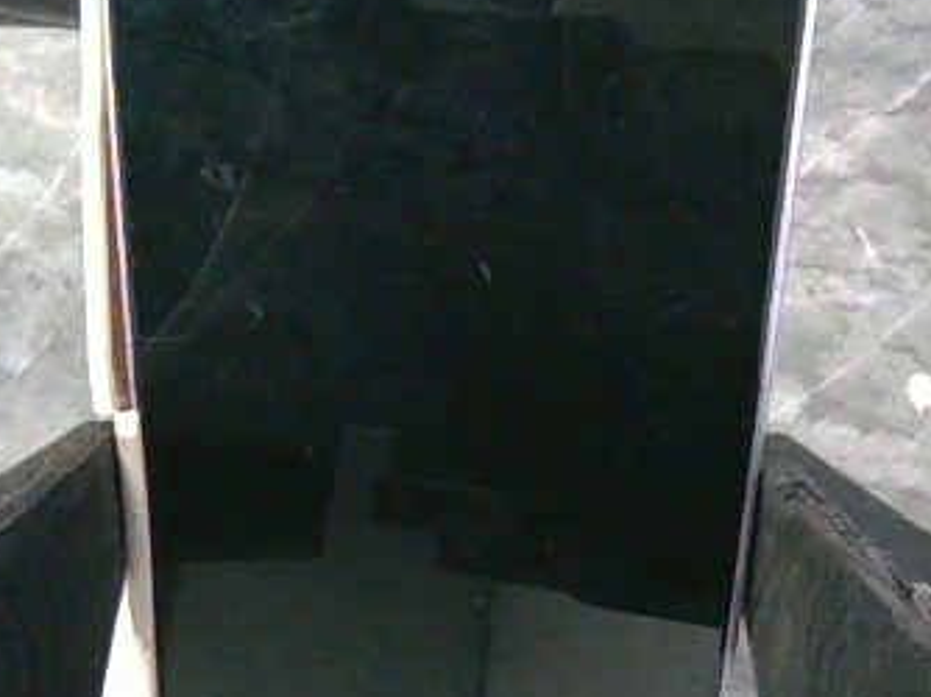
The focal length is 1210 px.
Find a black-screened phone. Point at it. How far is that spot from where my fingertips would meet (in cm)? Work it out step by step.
Where the fingertips would meet: pixel (443, 459), depth: about 14.9 cm
Black-screened phone: pixel (458, 316), depth: about 12.4 cm
Forward = object depth - fingertip depth = 12.4 - 14.9 = -2.5 cm
Right of the fingertips: about 0.2 cm
Down from the fingertips: about -1.8 cm
Total distance = sqrt(forward^2 + right^2 + down^2) = sqrt((-2.5)^2 + 0.2^2 + (-1.8)^2) = 3.1 cm
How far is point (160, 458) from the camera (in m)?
0.132
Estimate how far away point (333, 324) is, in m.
0.126
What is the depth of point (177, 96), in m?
0.120
